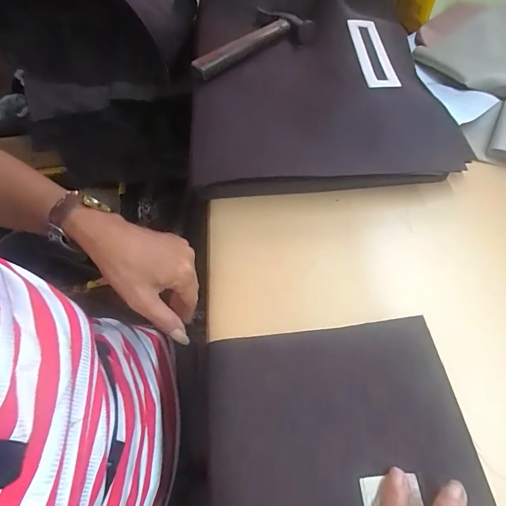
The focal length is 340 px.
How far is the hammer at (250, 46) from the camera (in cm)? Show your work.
Opposite edges: (192, 69), (313, 21)
Actual span across the view ≈ 19.6 cm
Apparent span = sqrt((313 - 192)^2 + (69 - 21)^2) = 130 px
Distance = focal length * actual span / apparent span = 340 * 19.6 / 130 = 51.3 cm
